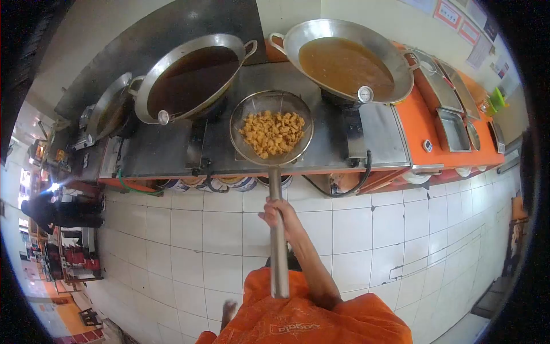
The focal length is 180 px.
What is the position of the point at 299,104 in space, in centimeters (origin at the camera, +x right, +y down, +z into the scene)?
(13.2, -24.3, 60.4)

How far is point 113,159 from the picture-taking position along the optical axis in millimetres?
802

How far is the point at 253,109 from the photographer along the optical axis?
2.127 feet

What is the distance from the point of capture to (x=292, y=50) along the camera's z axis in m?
0.564

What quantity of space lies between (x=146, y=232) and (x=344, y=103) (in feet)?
7.050

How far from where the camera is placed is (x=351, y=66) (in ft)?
1.869

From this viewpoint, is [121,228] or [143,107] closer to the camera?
[143,107]

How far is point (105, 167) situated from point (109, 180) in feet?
3.616

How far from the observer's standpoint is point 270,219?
15.85 inches

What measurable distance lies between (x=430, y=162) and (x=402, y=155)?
20.6 cm

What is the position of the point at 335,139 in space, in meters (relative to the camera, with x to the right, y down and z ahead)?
(0.311, -0.138, 0.716)

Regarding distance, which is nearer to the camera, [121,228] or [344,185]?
[344,185]

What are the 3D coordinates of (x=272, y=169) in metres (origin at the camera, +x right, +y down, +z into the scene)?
(0.026, -0.004, 0.545)

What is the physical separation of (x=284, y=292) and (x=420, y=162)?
33.64 inches

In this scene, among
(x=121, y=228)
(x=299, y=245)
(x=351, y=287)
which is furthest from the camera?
(x=121, y=228)

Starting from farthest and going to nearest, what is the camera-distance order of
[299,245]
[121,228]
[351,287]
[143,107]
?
[121,228] > [351,287] > [143,107] > [299,245]

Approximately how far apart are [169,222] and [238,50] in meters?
1.680

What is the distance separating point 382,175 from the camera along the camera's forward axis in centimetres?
88.8

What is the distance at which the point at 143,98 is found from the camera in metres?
0.656

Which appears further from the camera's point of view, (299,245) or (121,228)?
(121,228)

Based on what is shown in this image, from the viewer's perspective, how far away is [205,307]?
1310 millimetres

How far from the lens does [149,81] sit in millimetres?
660

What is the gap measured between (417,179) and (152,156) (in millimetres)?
1714
